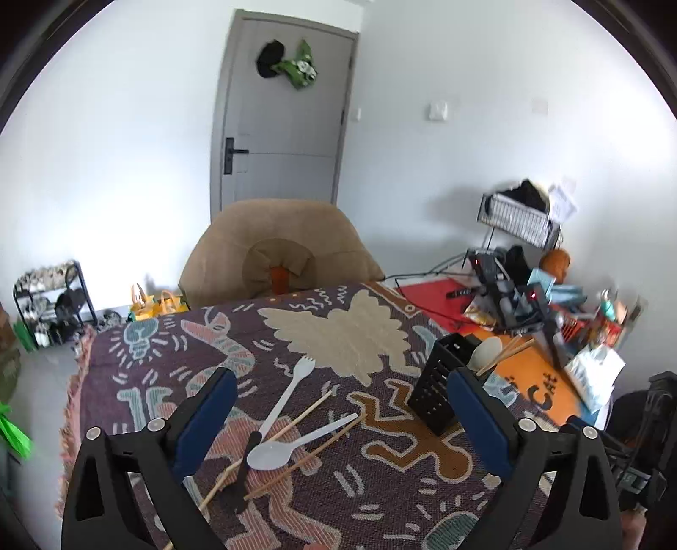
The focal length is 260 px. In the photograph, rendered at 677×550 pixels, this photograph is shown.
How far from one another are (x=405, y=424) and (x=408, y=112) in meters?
1.328

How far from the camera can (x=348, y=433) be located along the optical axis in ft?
0.977

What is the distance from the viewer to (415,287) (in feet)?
2.250

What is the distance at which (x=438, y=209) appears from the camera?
1036 mm

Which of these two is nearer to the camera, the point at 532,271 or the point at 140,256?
the point at 532,271

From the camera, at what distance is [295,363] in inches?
15.49

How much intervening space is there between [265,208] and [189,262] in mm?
266

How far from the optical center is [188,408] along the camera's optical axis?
0.242ft

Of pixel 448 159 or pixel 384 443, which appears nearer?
pixel 384 443

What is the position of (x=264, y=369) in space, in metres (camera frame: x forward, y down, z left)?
(0.373, 0.114, 0.116)

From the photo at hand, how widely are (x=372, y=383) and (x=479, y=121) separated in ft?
3.297

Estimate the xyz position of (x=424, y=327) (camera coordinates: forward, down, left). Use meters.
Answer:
(0.513, 0.068, -0.172)

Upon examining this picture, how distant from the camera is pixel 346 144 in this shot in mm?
1551

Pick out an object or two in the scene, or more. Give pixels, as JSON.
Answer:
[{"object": "black holder", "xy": [441, 392]}]

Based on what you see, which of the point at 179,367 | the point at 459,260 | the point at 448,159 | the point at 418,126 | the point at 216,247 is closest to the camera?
the point at 179,367

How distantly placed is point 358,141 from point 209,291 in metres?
1.330

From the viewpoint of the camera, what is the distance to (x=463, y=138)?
2.714 feet

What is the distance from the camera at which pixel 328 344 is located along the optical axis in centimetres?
44.3
